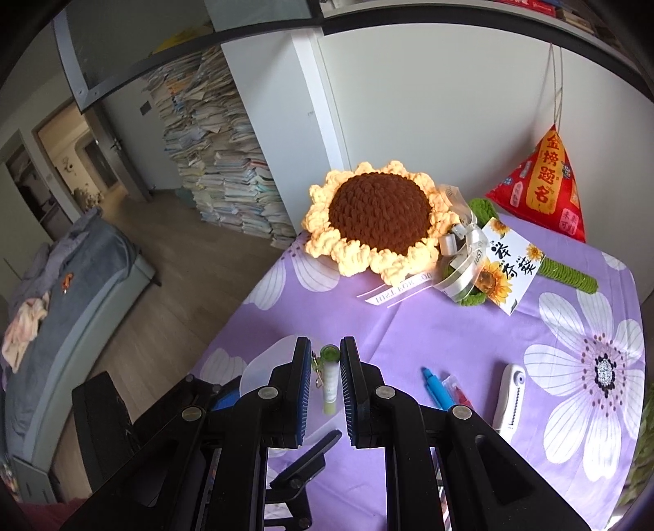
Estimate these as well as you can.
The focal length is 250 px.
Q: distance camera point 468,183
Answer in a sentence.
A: From the lens, point 468,183 is about 498 mm away.
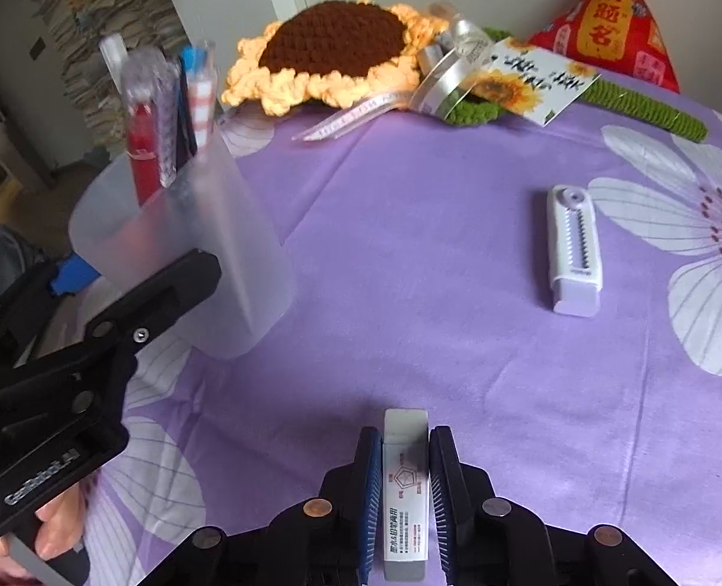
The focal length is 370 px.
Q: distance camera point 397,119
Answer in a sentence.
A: From the lens, point 397,119 is about 257 mm away.
